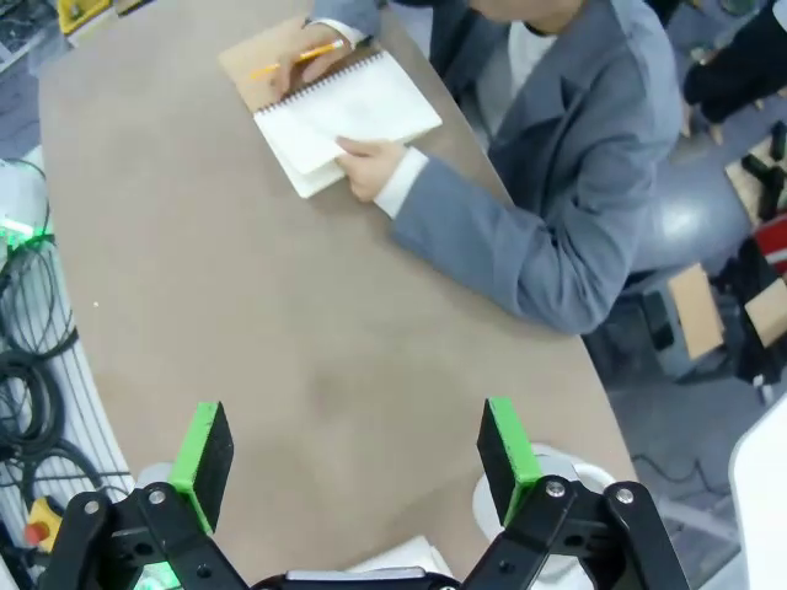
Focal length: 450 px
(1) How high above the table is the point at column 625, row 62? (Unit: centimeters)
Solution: Relative to the table, the height of the point at column 625, row 62 is 20.1 centimeters.
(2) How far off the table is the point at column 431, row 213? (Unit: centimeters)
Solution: Measured up from the table, the point at column 431, row 213 is at 6.0 centimeters.
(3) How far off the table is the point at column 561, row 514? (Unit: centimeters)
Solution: Relative to the table, the height of the point at column 561, row 514 is 42.8 centimeters.
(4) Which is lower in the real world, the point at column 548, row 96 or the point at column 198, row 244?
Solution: Of the point at column 548, row 96 and the point at column 198, row 244, the point at column 198, row 244 is lower.
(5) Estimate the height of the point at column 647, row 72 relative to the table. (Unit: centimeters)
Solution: Measured up from the table, the point at column 647, row 72 is at 20.8 centimeters.
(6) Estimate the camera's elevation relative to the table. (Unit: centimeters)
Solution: The camera is 51.6 centimeters above the table.
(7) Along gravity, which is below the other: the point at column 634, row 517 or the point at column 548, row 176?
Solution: Of the point at column 634, row 517 and the point at column 548, row 176, the point at column 548, row 176 is lower.
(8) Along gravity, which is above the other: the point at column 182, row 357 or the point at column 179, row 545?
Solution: The one that's higher is the point at column 179, row 545.
